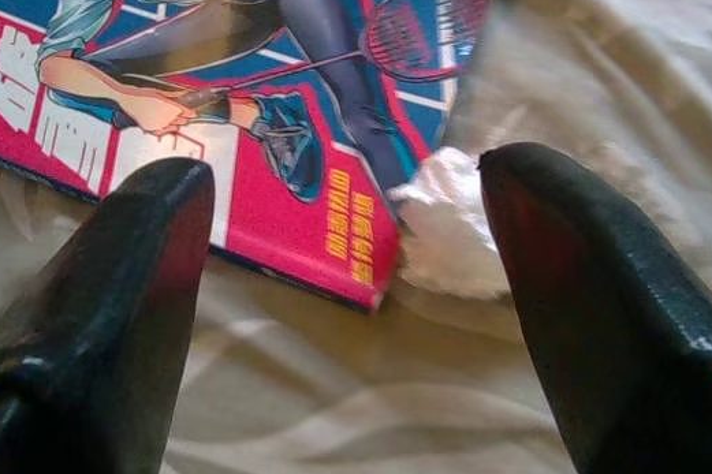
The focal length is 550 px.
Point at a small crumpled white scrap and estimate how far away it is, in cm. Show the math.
Location: (451, 239)
Edges: (425, 161), (458, 297)
Span in pixels = sqrt((458 - 425)^2 + (297 - 161)^2) = 140 px
Actual span: about 4.1 cm
Depth = focal length * actual span / span in pixels = 550 * 4.1 / 140 = 16.1 cm
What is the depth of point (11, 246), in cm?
18.4
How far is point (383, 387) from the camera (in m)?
0.168
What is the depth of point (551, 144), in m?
0.187
